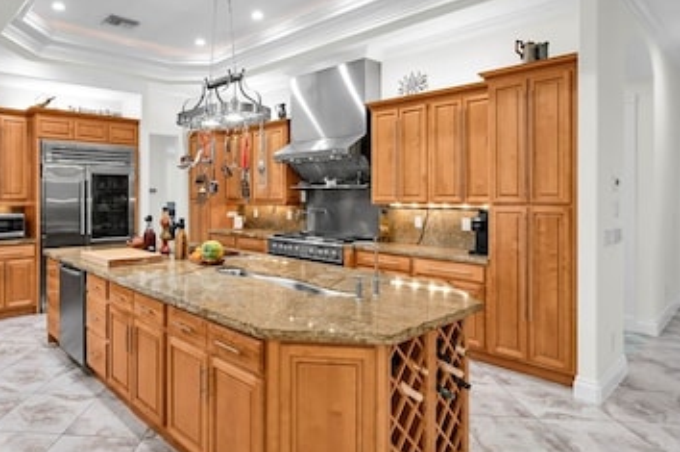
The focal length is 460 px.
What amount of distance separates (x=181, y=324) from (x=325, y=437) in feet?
2.87

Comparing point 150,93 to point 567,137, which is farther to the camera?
point 150,93

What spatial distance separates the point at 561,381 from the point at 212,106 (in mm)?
3207

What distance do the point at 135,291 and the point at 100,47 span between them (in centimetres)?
362

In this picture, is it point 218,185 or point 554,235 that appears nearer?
point 554,235

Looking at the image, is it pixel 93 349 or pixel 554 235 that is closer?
pixel 93 349

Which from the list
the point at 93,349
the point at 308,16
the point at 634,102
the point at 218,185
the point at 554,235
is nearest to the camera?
the point at 93,349

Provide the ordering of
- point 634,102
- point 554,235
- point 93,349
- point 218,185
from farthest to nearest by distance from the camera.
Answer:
point 218,185 → point 634,102 → point 554,235 → point 93,349

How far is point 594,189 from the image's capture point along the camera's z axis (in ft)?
11.5

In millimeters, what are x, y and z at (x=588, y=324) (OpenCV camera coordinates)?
(1617, 628, 3658)

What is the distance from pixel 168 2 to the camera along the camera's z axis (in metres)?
3.89

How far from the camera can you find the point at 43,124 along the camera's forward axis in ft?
15.7

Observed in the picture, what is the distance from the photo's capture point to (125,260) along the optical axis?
3081 millimetres

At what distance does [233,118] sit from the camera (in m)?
2.81

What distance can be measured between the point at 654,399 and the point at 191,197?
5.36 metres

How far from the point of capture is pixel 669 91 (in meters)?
5.85

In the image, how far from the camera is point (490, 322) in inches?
165

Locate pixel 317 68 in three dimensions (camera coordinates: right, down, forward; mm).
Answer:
(-318, -1958, 5571)

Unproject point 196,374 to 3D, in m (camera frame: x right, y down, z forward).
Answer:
(-0.72, 0.71, 2.24)

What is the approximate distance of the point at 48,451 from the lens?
2.41 metres

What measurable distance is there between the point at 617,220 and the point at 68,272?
14.1 feet

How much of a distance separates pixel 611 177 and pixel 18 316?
5.81 metres

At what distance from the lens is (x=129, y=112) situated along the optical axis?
5875mm
